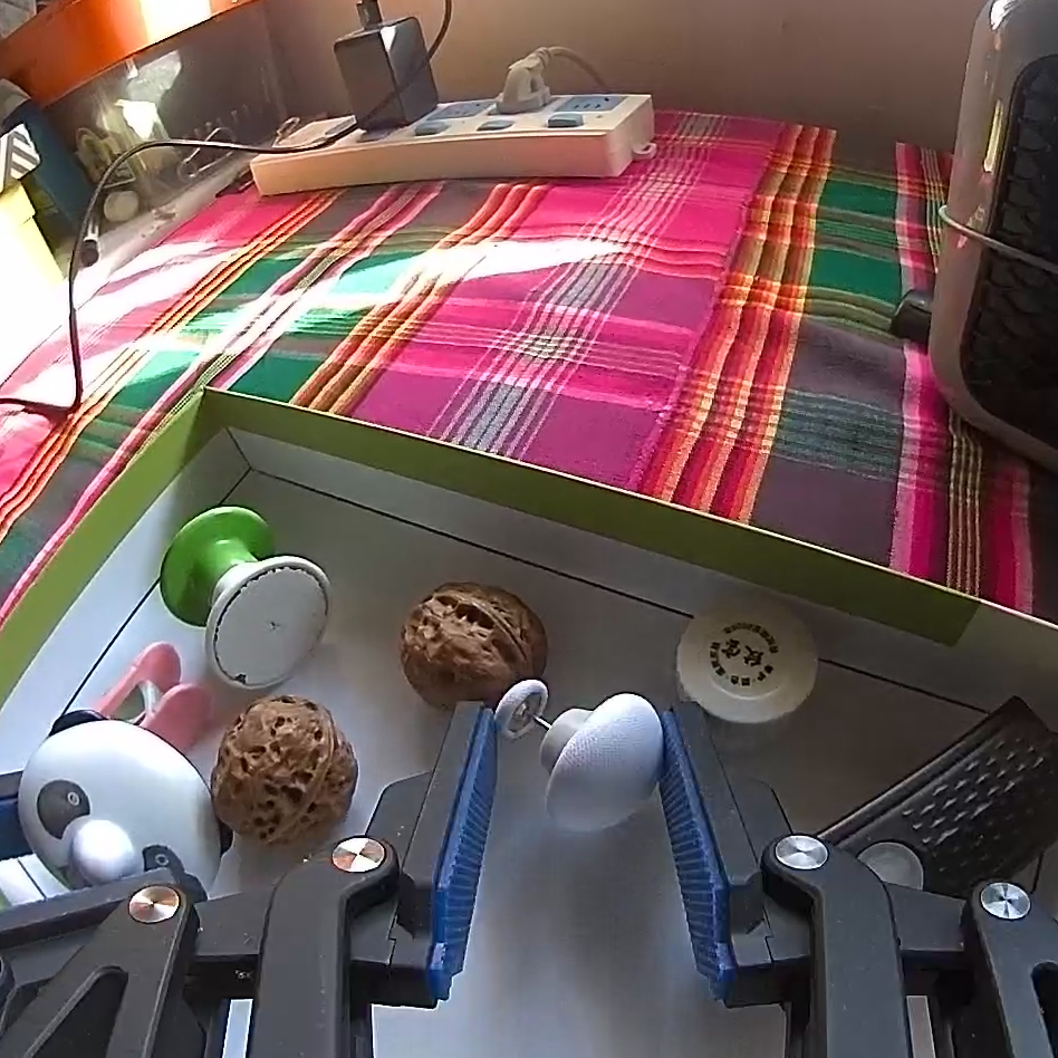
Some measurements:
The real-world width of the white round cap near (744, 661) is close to 1.0 inches.
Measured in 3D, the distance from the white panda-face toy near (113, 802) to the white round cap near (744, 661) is 4.9 inches.
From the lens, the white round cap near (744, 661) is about 4.8 inches away.
